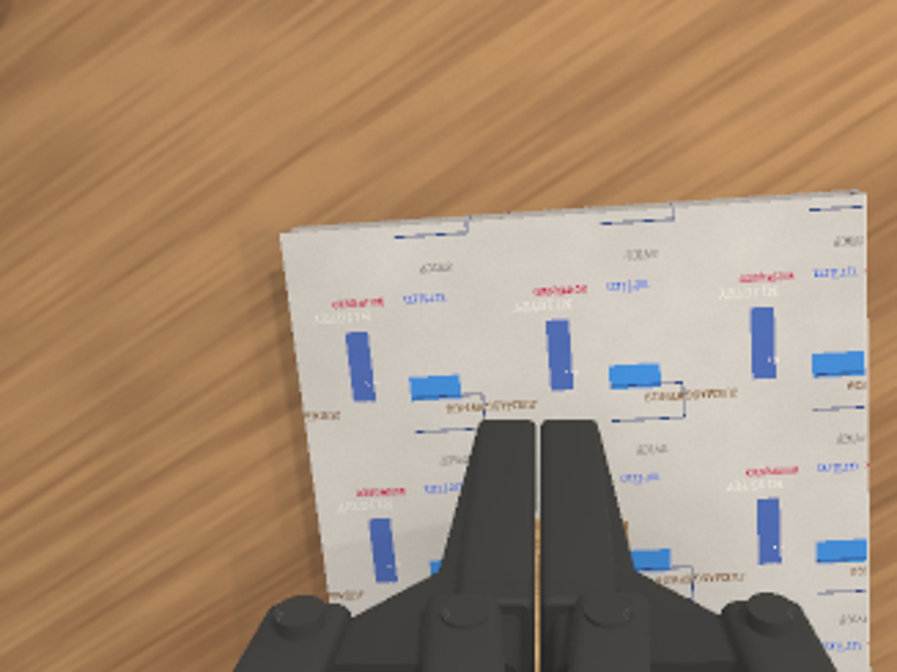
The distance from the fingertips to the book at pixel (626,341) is 121 mm.
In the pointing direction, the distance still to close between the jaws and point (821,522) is 107 mm.
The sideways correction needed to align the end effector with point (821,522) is 75 mm right.
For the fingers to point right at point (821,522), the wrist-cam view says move down.
